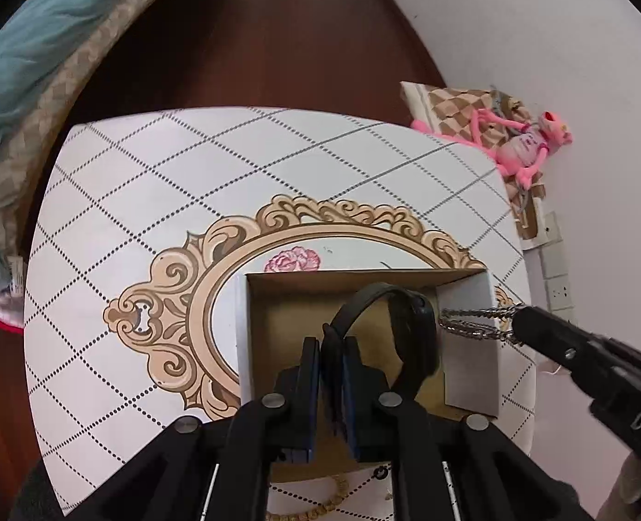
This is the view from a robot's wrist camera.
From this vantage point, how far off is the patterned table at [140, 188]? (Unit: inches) From the lens, the patterned table at [140, 188] is about 8.4 in away.
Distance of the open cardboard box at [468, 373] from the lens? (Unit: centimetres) The open cardboard box at [468, 373] sits 19.9 cm from the camera.
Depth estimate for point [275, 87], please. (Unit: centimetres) The z-distance from the camera to point [275, 87] is 83.7 cm.
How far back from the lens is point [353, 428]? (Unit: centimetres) From the viewpoint of this photo, point [353, 428] is 7.0 cm away.
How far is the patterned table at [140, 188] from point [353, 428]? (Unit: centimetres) The Euclidean distance from the patterned table at [140, 188] to point [353, 428] measures 25.2 cm.
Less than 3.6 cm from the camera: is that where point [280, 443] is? No.
